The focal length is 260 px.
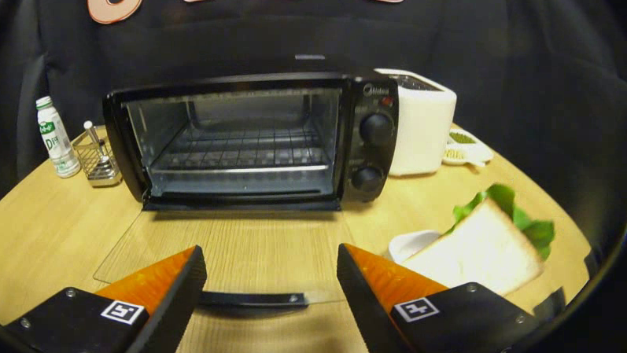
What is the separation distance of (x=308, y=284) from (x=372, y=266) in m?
0.15

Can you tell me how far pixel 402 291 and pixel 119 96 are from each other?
305 mm

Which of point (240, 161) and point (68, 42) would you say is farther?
point (68, 42)

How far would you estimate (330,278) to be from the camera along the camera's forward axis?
254mm

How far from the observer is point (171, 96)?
0.21 m

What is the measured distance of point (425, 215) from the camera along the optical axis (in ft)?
1.12

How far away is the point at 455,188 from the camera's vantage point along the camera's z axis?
1.295ft

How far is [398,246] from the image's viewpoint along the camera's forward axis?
0.24 metres

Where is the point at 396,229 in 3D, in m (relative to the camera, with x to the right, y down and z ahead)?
(0.110, 0.080, 0.320)

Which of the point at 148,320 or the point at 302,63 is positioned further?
the point at 302,63

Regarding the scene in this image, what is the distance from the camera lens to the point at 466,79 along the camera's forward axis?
71.2 centimetres

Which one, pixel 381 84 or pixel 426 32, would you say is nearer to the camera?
pixel 381 84

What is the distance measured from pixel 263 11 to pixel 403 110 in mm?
481

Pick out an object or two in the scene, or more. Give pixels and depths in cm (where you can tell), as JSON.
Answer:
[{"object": "sandwich", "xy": [480, 250]}, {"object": "toaster oven", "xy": [250, 141], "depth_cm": 42.1}, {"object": "table", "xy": [26, 237]}]

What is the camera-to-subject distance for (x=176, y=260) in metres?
0.12

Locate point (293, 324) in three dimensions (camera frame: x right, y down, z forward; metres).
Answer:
(-0.011, 0.162, 0.206)

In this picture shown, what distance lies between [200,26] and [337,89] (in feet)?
1.80

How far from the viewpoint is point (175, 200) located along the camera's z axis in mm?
290
